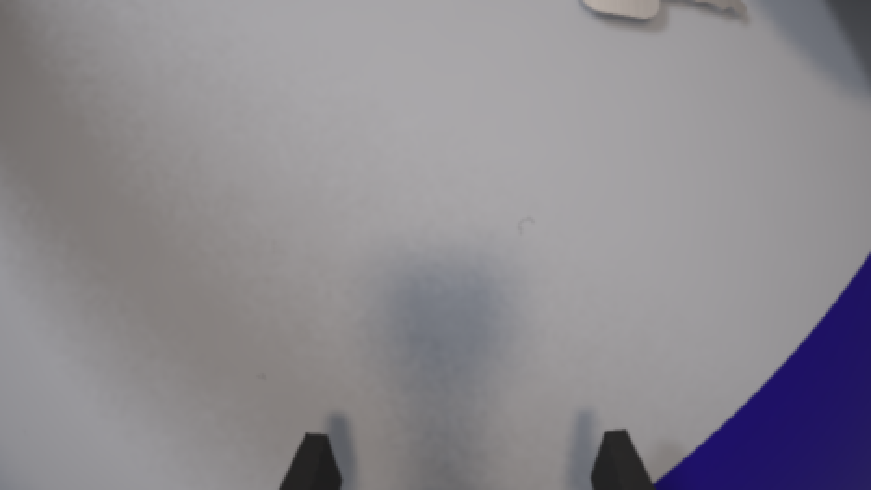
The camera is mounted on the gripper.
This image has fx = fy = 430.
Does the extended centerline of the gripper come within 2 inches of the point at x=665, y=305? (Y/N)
N.

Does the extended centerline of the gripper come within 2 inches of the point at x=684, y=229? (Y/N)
N.

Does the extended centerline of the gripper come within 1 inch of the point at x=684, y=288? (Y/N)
N.

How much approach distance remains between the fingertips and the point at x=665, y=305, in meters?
Approx. 0.032 meters.

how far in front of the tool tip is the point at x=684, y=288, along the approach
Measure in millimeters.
Approx. 33 millimeters.

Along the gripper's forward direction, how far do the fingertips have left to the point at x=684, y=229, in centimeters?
Approx. 3.6 centimeters.

